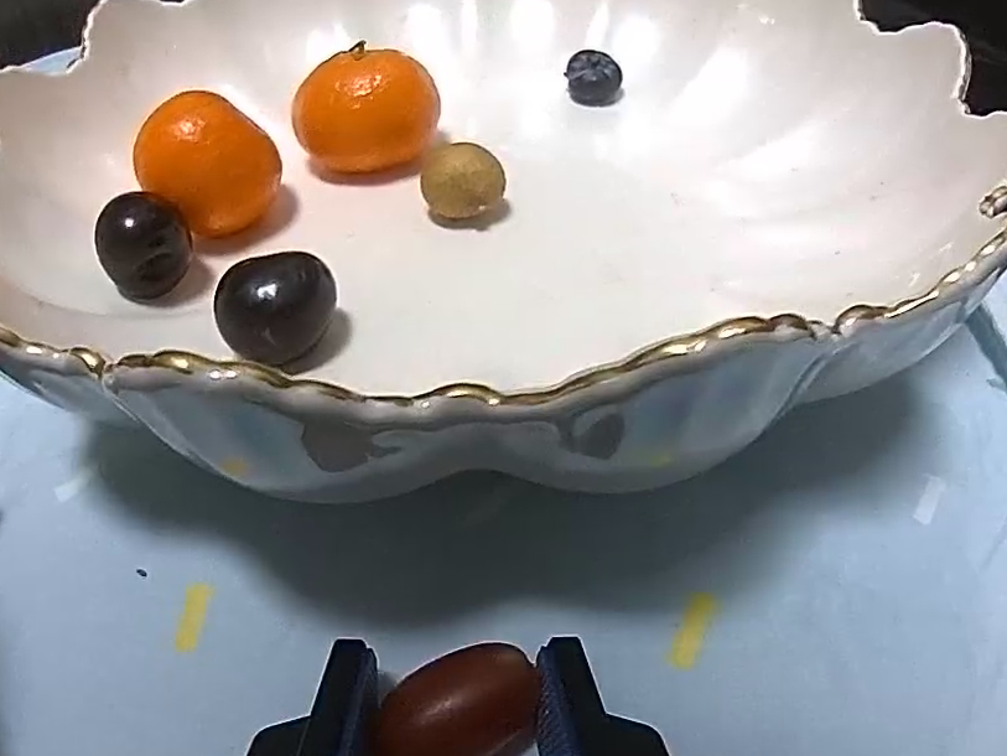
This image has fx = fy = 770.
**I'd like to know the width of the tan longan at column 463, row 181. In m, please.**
0.023 m

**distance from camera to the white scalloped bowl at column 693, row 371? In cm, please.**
8.1 cm

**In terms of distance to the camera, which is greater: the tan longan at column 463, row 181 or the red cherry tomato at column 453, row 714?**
The tan longan

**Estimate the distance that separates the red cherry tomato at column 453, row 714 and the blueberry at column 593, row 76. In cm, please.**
22.5 cm

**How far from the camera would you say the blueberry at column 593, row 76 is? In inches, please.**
9.6 in

